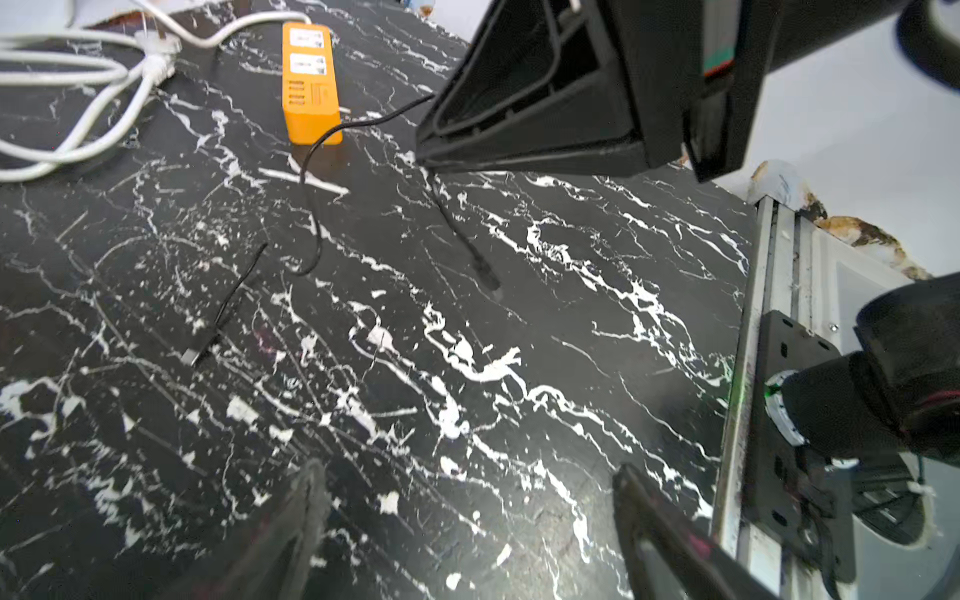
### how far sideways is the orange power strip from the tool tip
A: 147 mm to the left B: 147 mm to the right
A: 147 mm to the left

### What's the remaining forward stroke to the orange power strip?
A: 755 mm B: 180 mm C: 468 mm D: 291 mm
D: 291 mm

